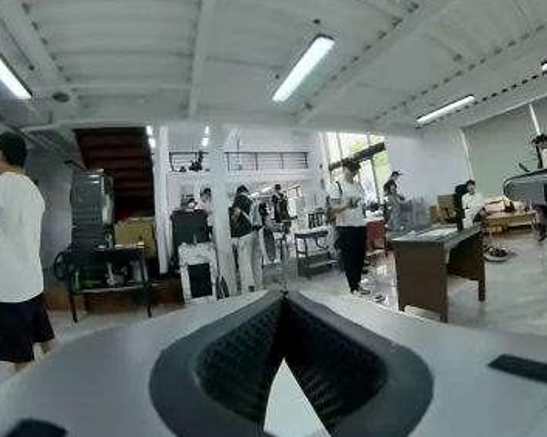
distance from camera to the spot at pixel column 400, row 189 - 5.18 m
camera-to-spot at pixel column 120, row 39 distance - 1.54 m
farther of the spot at pixel column 366, row 53 and the spot at pixel column 471, row 251 - the spot at pixel column 366, row 53
